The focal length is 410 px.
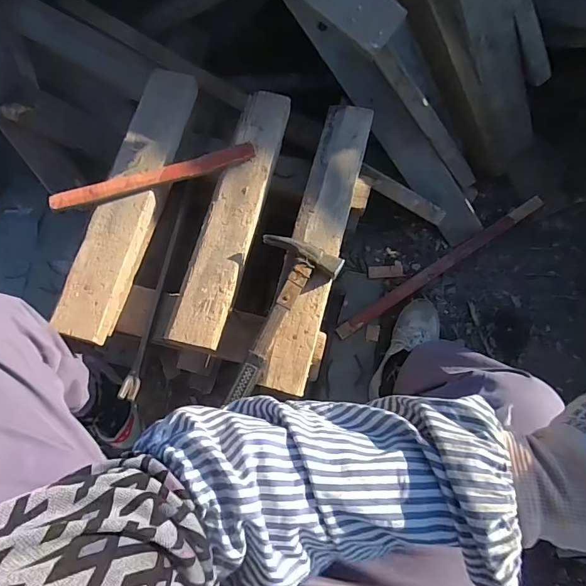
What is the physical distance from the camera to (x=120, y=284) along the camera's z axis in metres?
0.702

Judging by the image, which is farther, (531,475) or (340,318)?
(340,318)

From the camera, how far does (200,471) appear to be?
245 millimetres

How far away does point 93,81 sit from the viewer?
901 millimetres

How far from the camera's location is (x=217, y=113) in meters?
0.825

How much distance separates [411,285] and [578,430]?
720 millimetres

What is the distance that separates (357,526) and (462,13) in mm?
816

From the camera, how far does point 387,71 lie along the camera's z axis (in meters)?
0.743

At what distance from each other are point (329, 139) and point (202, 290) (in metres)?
0.358

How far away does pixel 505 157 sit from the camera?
0.944 meters

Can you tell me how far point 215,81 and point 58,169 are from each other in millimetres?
448

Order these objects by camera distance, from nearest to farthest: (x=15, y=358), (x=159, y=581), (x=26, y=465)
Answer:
(x=159, y=581), (x=26, y=465), (x=15, y=358)

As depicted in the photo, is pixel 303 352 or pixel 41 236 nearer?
pixel 303 352

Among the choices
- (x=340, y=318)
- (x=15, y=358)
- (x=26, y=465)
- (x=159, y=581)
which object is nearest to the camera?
(x=159, y=581)

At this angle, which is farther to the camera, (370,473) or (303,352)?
(303,352)

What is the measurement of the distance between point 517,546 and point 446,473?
4.9cm

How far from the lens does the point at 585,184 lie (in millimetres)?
973

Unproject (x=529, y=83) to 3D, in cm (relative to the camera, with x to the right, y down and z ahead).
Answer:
(47.9, -42.4, 81.8)

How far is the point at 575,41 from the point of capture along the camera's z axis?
773mm

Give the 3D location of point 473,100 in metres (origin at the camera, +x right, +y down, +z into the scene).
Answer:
(0.368, -0.394, 0.826)

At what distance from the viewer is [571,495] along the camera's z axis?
22.8cm

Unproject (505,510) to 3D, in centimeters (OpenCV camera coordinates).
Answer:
(11.8, 12.0, 22.6)

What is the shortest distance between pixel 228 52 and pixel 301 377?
0.776m
